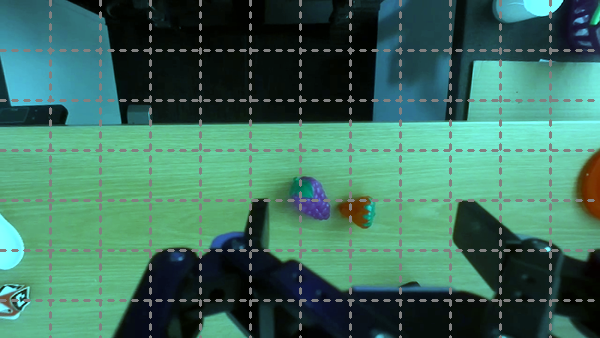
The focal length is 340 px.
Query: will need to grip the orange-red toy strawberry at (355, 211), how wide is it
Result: 5.1 centimetres
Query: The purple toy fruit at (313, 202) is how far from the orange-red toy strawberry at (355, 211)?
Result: 6.4 centimetres
